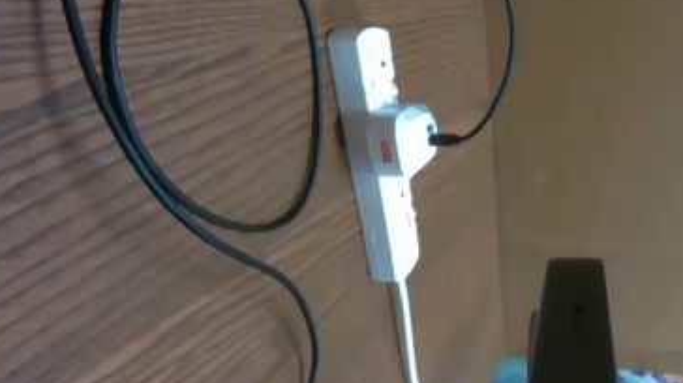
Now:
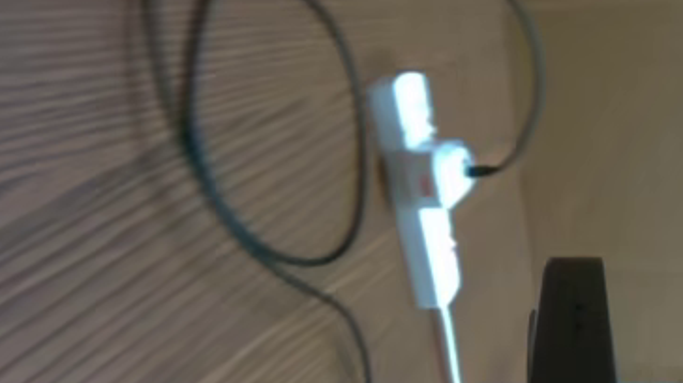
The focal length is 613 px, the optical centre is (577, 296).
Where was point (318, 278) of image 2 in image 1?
[260, 245]
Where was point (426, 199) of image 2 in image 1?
[387, 166]
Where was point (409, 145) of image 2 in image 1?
[371, 106]
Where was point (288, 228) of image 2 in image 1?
[226, 188]
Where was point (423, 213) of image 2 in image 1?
[383, 180]
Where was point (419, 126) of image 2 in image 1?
[382, 87]
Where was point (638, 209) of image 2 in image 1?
[612, 189]
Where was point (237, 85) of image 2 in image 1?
[170, 25]
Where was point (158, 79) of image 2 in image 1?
[69, 10]
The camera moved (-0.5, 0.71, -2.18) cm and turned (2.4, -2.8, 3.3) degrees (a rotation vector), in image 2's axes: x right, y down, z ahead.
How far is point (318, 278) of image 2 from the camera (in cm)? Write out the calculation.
Same point in image 1: (260, 245)
Lens distortion: small
Without the rotation = (260, 245) rotated by (-2.4, 2.8, -3.3) degrees = (296, 289)
Parallax in x = 296 − 318 = -22 px
Pixels from centre = 296 − 577 = -281 px
Depth = (focal length × move right − pixels from centre × move ahead) ÷ parallax = (613 × (-0.5) − (-281) × (-2.18)) ÷ (-22) = (-306.5 − 612.58) ÷ (-22) = -919.08 ÷ (-22) = 41.8 cm
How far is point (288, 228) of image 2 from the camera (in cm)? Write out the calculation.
Same point in image 1: (226, 188)
Lens distortion: small
Without the rotation = (226, 188) rotated by (-2.4, 2.8, -3.3) degrees = (262, 236)
Parallax in x = 262 − 288 = -26 px
Pixels from centre = 262 − 577 = -315 px
Depth = (focal length × move right − pixels from centre × move ahead) ÷ parallax = (613 × (-0.5) − (-315) × (-2.18)) ÷ (-26) = (-306.5 − 686.7) ÷ (-26) = -993.2 ÷ (-26) = 38.2 cm
